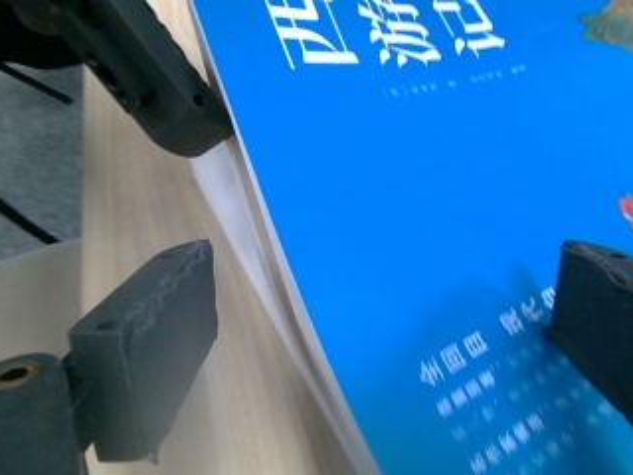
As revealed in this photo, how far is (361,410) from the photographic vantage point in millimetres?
88

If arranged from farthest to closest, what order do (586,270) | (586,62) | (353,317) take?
1. (586,62)
2. (353,317)
3. (586,270)

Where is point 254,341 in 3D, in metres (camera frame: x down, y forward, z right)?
(0.033, 0.137, -0.019)

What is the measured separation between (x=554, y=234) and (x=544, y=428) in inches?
1.71

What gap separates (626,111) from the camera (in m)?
0.133

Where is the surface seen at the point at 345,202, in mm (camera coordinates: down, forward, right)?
(-9, 107, 7)

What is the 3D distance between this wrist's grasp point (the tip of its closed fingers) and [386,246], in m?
0.009

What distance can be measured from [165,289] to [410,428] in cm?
5.5

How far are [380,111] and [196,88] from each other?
0.050 m

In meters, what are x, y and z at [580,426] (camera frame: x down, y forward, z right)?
(0.038, 0.083, 0.053)

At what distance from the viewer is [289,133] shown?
0.111 meters

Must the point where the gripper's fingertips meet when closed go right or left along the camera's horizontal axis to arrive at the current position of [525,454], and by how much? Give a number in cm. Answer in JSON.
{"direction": "right", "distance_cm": 2.5}

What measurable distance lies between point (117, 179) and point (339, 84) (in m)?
0.113

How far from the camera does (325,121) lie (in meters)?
0.115

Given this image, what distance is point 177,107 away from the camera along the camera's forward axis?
0.349ft

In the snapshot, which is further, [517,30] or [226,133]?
[517,30]

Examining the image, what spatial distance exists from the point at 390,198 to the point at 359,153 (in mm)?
15

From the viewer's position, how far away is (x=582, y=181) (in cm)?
11.0

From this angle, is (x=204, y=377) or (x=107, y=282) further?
(x=107, y=282)

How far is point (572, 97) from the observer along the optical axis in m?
0.132

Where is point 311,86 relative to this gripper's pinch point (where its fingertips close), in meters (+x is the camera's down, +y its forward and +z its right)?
(-0.048, 0.007, -0.018)

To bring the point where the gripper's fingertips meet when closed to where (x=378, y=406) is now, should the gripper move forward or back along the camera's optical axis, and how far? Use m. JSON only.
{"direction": "back", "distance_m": 0.024}

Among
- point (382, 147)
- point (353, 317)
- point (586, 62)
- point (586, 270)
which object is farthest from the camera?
point (586, 62)

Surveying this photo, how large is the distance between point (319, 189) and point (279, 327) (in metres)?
0.053

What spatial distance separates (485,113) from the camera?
0.394 ft

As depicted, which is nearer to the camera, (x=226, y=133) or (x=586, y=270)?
(x=586, y=270)

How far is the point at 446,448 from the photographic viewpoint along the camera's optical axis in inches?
3.31
